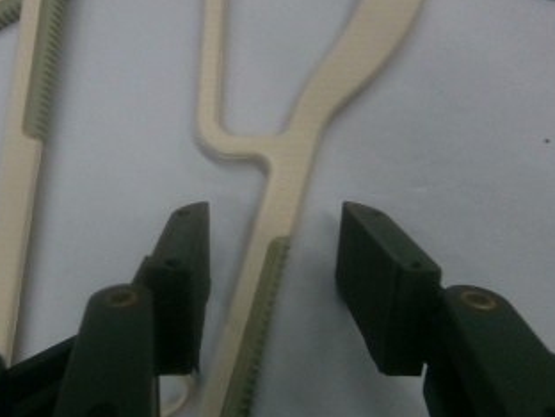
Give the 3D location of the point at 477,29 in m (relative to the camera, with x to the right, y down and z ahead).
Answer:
(0.064, -0.057, 0.129)

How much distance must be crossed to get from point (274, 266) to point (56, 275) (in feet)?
0.21

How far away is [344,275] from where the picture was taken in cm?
9.5

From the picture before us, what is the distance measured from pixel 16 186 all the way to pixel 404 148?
118 mm

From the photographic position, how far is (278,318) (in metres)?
0.11

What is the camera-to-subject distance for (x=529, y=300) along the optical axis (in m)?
0.12

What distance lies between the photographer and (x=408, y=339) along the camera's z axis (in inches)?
2.89

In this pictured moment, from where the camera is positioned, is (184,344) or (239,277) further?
(239,277)

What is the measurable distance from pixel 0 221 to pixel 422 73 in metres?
0.14

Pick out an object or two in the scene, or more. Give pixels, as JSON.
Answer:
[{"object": "hanger", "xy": [281, 214]}]

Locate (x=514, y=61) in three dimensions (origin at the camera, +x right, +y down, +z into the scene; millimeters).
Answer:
(74, -46, 128)

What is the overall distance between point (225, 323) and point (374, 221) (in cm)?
5.1

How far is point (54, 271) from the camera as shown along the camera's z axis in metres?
0.11

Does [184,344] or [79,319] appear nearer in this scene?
[184,344]

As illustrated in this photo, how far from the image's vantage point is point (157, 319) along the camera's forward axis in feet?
0.22

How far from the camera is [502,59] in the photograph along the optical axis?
12.8 cm

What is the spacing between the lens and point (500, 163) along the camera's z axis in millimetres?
122
